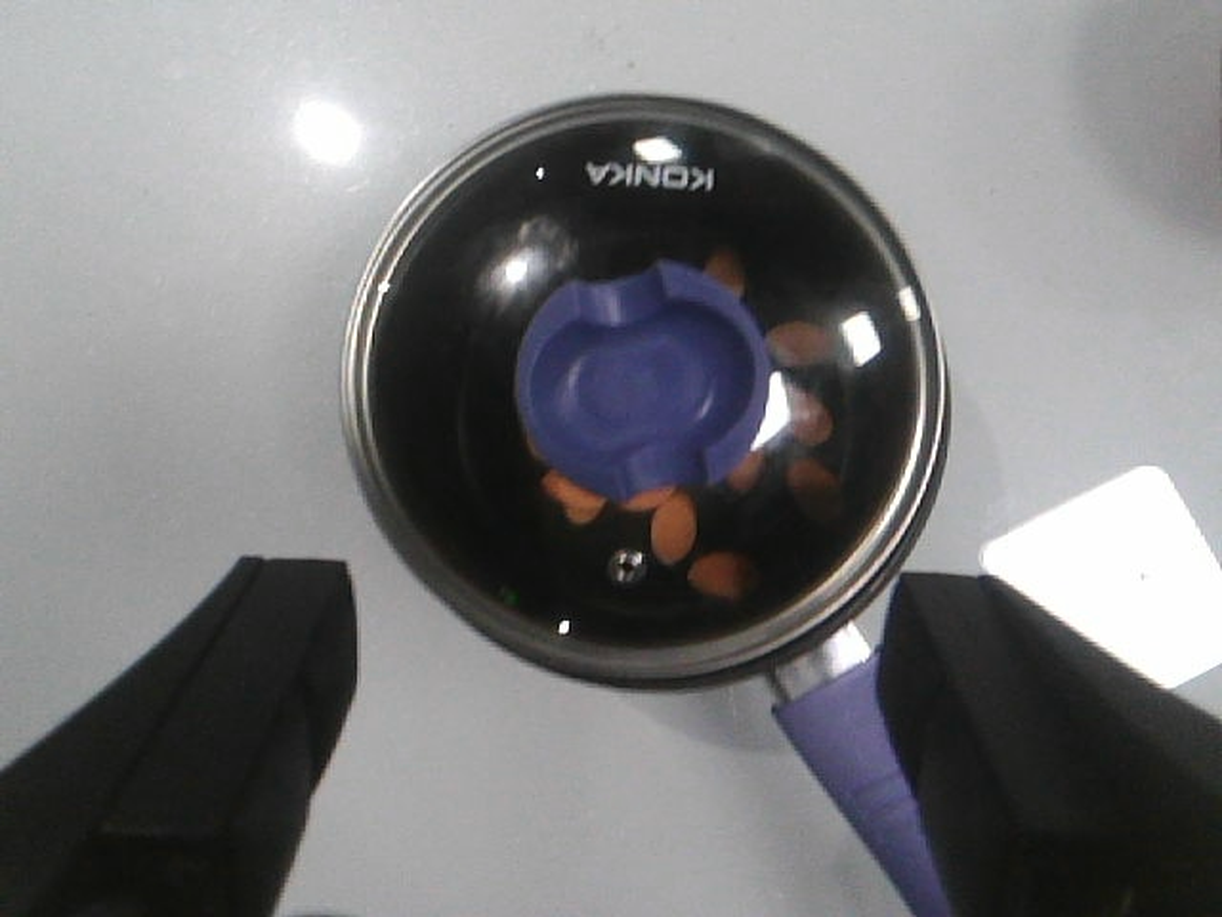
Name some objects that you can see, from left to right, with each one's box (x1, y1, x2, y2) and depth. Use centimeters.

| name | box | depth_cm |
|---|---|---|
| blue plastic lid | [516, 260, 769, 501] | 22.9 |
| white card | [981, 466, 1222, 688] | 34.4 |

